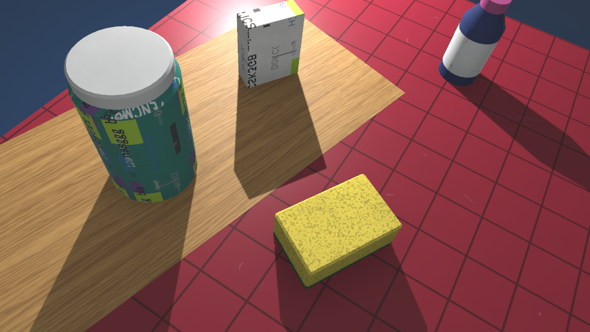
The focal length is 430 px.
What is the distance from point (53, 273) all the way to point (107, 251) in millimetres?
46

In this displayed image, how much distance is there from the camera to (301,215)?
387 mm

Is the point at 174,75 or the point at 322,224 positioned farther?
the point at 322,224

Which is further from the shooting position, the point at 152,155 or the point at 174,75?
the point at 152,155

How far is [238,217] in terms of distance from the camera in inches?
16.72

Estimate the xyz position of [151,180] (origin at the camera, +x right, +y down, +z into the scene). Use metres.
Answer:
(-0.130, 0.013, 0.387)

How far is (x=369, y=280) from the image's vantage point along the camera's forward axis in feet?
1.313

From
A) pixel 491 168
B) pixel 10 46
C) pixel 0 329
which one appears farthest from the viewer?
pixel 10 46

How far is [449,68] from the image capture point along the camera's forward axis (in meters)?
0.548

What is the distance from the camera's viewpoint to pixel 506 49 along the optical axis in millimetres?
609

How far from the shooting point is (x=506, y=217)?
452 mm

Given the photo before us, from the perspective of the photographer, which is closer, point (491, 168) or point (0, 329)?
point (0, 329)

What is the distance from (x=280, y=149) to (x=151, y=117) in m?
0.177

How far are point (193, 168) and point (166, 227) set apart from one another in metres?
0.063

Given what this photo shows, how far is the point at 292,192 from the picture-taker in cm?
44.6

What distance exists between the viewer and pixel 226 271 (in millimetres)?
393

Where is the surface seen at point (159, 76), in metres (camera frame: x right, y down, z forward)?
(-0.100, -0.066, 0.315)

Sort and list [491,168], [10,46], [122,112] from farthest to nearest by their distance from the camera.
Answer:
1. [10,46]
2. [491,168]
3. [122,112]

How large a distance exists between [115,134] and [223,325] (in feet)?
0.599

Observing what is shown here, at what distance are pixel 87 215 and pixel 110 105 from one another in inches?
6.09

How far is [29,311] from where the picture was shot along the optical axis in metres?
0.359

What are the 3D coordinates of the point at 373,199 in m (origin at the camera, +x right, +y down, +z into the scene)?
(0.074, 0.031, 0.403)

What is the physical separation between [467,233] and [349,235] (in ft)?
0.462
